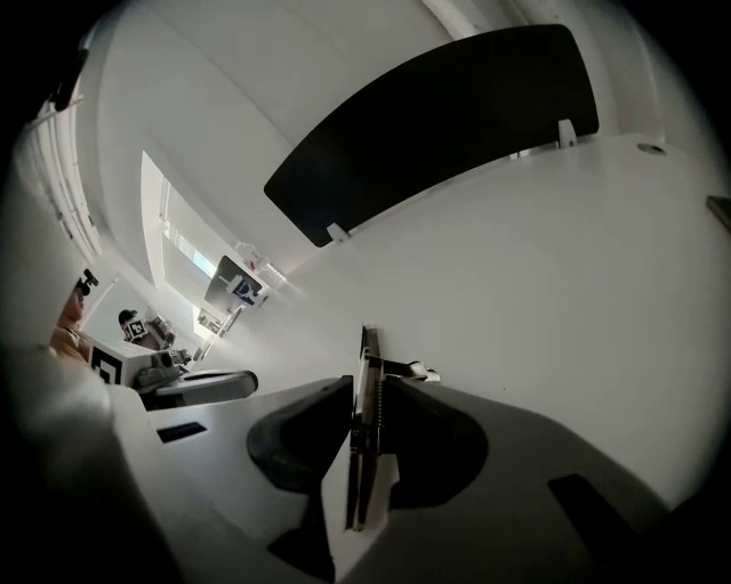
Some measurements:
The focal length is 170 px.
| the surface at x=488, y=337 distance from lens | 11.8 cm |
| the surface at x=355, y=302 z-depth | 25.7 cm |
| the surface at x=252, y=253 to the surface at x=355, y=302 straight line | 47.1 cm |
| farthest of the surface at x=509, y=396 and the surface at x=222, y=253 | the surface at x=222, y=253 |
